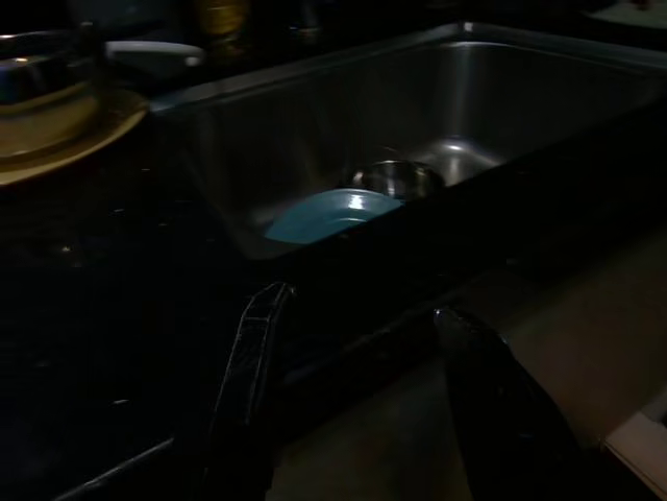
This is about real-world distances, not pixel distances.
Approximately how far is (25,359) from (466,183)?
9.54 inches

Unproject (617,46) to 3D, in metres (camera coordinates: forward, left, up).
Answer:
(0.519, -0.349, 0.244)

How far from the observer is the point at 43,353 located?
18.2cm

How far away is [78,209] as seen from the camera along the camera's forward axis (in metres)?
0.28

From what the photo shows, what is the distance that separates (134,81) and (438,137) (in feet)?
1.54

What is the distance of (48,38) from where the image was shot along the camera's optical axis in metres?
0.33

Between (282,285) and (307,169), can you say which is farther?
(307,169)

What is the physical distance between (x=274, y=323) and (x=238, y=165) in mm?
522

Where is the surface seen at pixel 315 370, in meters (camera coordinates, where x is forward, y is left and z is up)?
(0.161, 0.007, -0.047)

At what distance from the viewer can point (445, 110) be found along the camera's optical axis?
2.293ft

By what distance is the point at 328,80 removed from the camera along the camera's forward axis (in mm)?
604

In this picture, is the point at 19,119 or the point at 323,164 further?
the point at 323,164

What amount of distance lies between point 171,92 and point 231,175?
0.13 metres

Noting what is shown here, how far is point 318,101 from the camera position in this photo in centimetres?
60.9

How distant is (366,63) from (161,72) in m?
0.28

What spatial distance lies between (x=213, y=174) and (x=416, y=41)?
1.228 feet

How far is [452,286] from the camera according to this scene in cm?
19.1

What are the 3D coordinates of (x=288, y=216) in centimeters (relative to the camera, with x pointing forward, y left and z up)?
(52.8, 5.7, 3.6)

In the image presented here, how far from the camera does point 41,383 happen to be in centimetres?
16.9

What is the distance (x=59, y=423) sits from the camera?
153 mm

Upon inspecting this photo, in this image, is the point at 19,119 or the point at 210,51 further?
the point at 210,51

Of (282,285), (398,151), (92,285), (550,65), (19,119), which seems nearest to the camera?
(282,285)

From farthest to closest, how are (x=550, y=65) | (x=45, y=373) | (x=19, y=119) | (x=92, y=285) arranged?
(x=550, y=65), (x=19, y=119), (x=92, y=285), (x=45, y=373)
